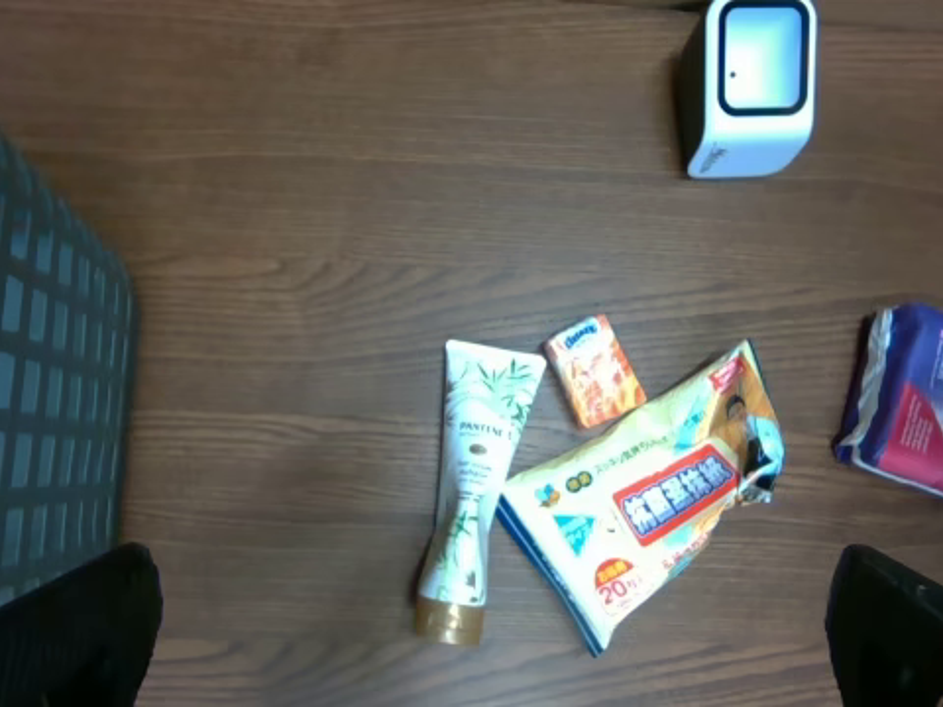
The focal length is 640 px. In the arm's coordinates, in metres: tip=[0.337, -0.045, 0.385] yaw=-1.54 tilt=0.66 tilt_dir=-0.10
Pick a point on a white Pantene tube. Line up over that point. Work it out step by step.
White Pantene tube: at (490, 374)
Going straight down, the gripper lands at: (423, 501)
Gap right in the picture ≈ 0.046 m
Gap up in the picture ≈ 0.095 m
Picture right, in the arm's axes = (cos(yaw), sin(yaw)) = (cos(-1.54), sin(-1.54)) = (0.031, -1.000)
Picture up, in the arm's axes = (-sin(yaw), cos(yaw)) = (1.000, 0.031)
Move = gap right * picture right + gap up * picture up = 0.046 * (0.031, -1.000) + 0.095 * (1.000, 0.031) = (0.096, -0.043) m
Target = tip + move = (0.337, -0.045) + (0.096, -0.043) = (0.433, -0.088) m
Length of the move = sqrt(0.096^2 + (-0.043)^2) = 0.105 m
Lined up before moving (within 0.02 m)? 0.105 >= 0.02, so no
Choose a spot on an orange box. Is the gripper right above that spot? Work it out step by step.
Orange box: at (586, 354)
Going straight down, the gripper lands at: (423, 501)
Gap right in the picture ≈ 0.118 m
Gap up in the picture ≈ 0.110 m
Picture right, in the arm's axes = (cos(yaw), sin(yaw)) = (cos(-1.54), sin(-1.54)) = (0.031, -1.000)
Picture up, in the arm's axes = (-sin(yaw), cos(yaw)) = (1.000, 0.031)
Move = gap right * picture right + gap up * picture up = 0.118 * (0.031, -1.000) + 0.110 * (1.000, 0.031) = (0.114, -0.115) m
Target = tip + move = (0.337, -0.045) + (0.114, -0.115) = (0.451, -0.160) m
Length of the move = sqrt(0.114^2 + (-0.115)^2) = 0.162 m
Lined up (within 0.02 m)? 0.162 >= 0.02, so no
